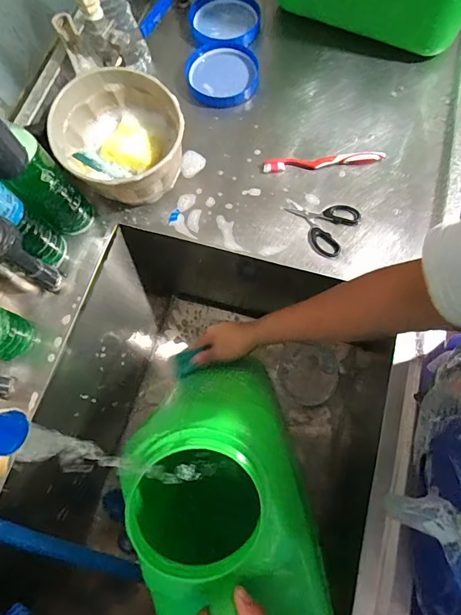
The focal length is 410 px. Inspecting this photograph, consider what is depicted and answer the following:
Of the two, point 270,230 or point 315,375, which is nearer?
point 270,230

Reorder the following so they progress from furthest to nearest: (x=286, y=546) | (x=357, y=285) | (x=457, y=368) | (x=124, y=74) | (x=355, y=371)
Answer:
(x=355, y=371) > (x=124, y=74) > (x=357, y=285) > (x=286, y=546) > (x=457, y=368)

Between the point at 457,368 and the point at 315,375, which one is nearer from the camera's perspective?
the point at 457,368

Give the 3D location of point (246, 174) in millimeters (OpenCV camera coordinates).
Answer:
(26, -206, 611)

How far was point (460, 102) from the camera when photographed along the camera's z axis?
0.609m

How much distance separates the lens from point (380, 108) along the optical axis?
62.2 centimetres

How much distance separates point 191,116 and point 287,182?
0.635 feet

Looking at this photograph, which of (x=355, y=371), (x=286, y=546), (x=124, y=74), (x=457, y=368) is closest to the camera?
(x=457, y=368)

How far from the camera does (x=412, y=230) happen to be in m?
0.562

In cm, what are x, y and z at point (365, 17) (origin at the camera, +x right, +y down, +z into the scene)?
(27.6, -59.3, 76.9)

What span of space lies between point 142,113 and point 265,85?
21.4 cm

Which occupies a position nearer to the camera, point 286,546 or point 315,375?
point 286,546

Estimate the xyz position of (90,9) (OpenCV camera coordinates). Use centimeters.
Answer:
(-17.0, -36.3, 48.3)

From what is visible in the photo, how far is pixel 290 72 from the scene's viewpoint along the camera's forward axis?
650 mm

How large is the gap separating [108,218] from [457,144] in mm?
542

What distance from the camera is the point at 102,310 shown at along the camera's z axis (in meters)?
0.915

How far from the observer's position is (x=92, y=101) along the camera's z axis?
56.7 centimetres

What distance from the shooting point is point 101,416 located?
2.445 feet

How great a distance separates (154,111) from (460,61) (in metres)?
0.513

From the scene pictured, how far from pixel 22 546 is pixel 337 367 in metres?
0.597

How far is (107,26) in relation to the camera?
1.682 ft

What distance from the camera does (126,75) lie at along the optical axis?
1.806 feet

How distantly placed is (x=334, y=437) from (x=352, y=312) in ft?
1.484
